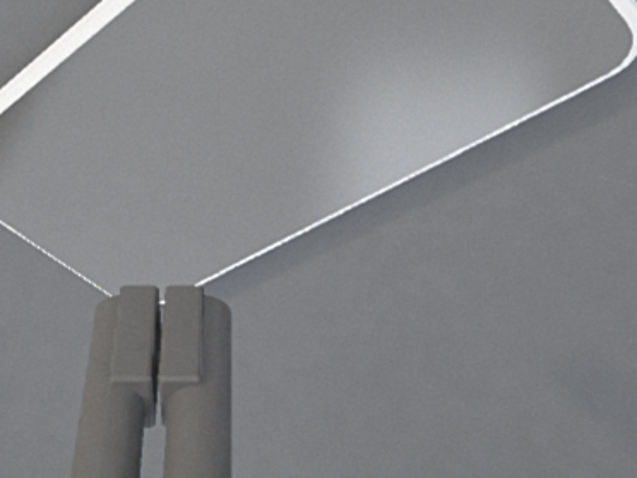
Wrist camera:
Along the approach axis, how far is the phone ahead of the jaws?
1) 6 centimetres 2) 13 centimetres 3) 4 centimetres 4) 9 centimetres

1

Depth of point (247, 59) from the viewer?
1) 33 centimetres 2) 18 centimetres 3) 64 centimetres 4) 121 centimetres

2

How much further along its pointing direction must the tool tip go to reach the level of point (348, 314)?
1) 10 centimetres 2) 7 centimetres 3) 16 centimetres

2

How far sideways must you move the gripper to be aligned with the phone?
1) left 2 centimetres 2) right 2 centimetres

2

how much left or right till im lined up with point (348, 314)
1) right 4 centimetres 2) left 4 centimetres

1

